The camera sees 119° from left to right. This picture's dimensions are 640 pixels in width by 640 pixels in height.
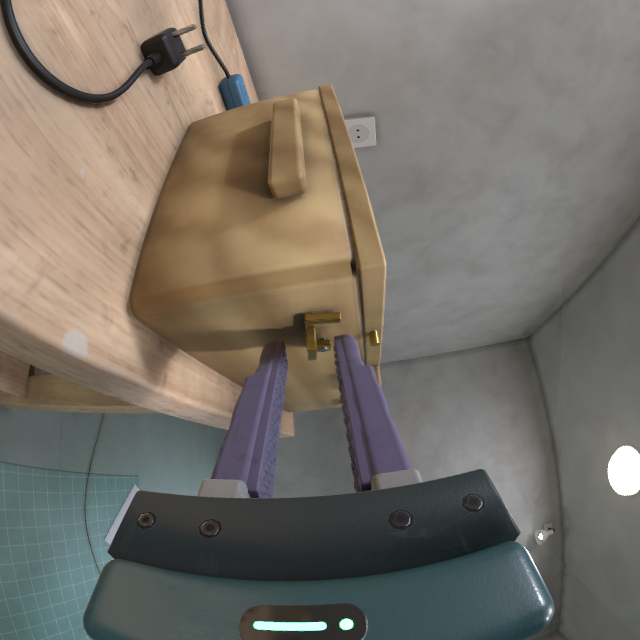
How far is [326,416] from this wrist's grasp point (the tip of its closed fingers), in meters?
2.14

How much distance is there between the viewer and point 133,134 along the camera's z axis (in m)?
0.15

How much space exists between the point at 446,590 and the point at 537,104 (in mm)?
923

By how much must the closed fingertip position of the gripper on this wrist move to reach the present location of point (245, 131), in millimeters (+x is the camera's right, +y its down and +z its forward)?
(-49, -154, 23)

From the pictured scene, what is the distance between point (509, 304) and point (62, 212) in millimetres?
1901

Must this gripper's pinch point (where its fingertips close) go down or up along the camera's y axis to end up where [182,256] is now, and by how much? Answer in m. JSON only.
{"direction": "up", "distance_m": 0.050}

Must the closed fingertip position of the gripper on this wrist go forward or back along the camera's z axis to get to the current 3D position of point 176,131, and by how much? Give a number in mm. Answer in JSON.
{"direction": "forward", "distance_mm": 35}

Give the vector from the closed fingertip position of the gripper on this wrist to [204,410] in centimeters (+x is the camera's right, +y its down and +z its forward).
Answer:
(-8.2, 5.1, 4.7)

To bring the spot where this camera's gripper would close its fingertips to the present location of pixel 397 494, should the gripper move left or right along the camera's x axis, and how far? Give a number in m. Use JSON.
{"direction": "right", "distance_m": 0.021}

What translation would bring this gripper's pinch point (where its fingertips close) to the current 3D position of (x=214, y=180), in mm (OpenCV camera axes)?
(-59, -103, 1)

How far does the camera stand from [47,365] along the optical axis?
0.361 feet

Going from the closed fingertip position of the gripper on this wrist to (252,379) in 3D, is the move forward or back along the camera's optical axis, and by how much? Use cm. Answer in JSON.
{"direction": "back", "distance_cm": 4.2}

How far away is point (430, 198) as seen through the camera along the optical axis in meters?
0.84

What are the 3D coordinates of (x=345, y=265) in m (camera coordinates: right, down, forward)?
(0.011, -0.023, 0.128)

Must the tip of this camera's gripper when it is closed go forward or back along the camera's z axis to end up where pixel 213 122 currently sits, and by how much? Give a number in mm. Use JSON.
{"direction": "forward", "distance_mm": 42}

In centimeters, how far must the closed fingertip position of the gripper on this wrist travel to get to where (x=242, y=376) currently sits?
10.4

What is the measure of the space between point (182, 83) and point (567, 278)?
1.88 metres

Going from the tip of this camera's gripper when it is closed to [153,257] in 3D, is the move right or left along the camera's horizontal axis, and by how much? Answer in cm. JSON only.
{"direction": "left", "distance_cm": 8.5}

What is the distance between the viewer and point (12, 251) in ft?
0.23

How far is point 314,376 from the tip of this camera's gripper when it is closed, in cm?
10.2
